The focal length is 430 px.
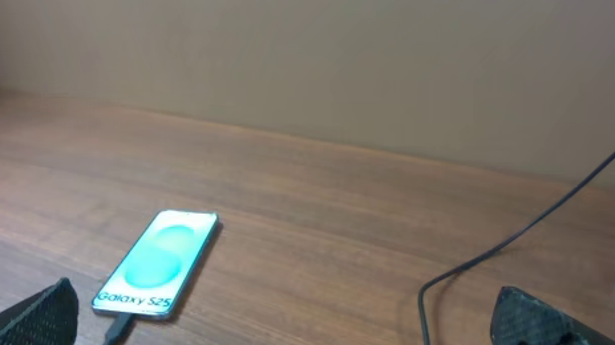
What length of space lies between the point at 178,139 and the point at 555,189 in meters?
0.52

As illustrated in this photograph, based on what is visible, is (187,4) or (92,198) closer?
(92,198)

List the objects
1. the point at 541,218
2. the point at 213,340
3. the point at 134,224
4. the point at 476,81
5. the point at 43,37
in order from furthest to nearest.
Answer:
the point at 43,37 → the point at 476,81 → the point at 541,218 → the point at 134,224 → the point at 213,340

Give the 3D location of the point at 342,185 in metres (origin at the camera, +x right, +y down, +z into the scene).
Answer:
(0.043, 0.015, 0.544)

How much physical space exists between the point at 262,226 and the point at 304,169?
0.14 meters

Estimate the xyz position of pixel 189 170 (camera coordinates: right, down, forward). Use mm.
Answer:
(-157, -3, 567)

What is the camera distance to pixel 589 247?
0.44 metres

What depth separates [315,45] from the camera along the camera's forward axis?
615 mm

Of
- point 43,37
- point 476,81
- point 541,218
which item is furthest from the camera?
point 43,37

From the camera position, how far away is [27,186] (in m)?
0.52

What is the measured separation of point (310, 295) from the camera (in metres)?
0.37

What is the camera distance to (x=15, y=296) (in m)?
0.36

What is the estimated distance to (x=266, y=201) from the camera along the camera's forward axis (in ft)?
1.66

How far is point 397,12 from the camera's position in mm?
555

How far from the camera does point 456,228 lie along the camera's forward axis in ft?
1.52

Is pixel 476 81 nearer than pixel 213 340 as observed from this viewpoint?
No

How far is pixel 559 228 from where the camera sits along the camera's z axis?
470 millimetres

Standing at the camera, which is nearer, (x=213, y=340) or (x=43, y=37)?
(x=213, y=340)

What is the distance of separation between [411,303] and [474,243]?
0.387 feet

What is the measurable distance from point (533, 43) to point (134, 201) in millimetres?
508

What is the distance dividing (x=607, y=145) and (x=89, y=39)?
82.6cm

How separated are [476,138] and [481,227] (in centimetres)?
16.7

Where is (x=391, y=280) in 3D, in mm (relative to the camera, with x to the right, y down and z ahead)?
(74, 95, 391)
